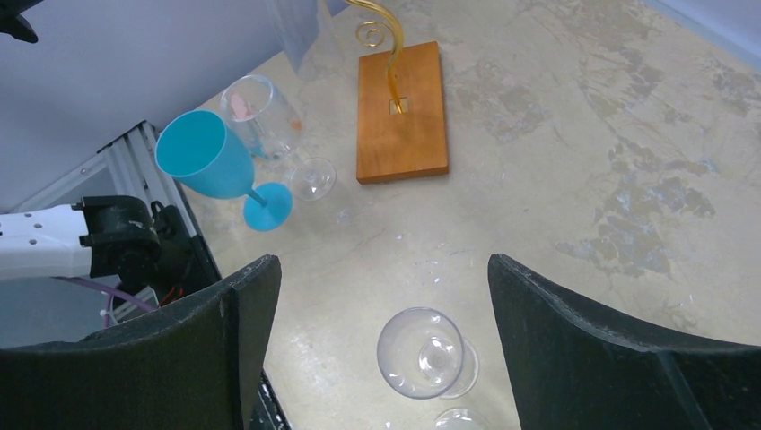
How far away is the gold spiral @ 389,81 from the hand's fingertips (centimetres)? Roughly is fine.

40

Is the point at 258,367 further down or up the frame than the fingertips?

down

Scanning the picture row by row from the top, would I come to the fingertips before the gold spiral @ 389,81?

no

